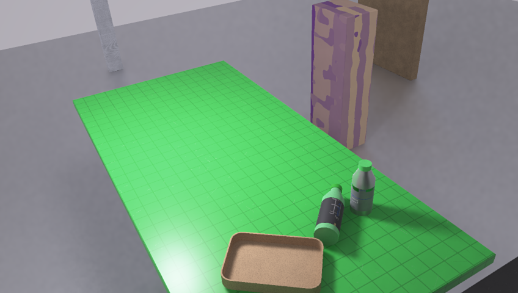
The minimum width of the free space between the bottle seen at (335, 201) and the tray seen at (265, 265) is 9 mm.
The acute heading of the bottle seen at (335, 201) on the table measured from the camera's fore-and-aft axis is 18 degrees.
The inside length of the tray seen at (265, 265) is 201 mm.
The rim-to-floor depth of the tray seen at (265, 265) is 24 mm.
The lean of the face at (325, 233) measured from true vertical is 0 degrees.
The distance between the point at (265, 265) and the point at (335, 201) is 227 mm.
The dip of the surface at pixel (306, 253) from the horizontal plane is 0 degrees.
